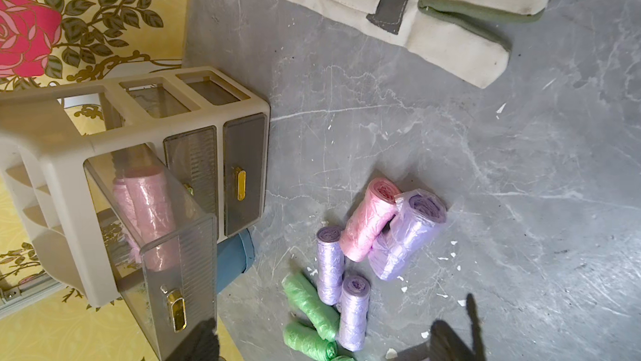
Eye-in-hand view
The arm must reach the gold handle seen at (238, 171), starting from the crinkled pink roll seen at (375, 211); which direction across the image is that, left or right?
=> Left
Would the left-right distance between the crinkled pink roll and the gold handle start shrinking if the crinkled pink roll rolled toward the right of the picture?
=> No
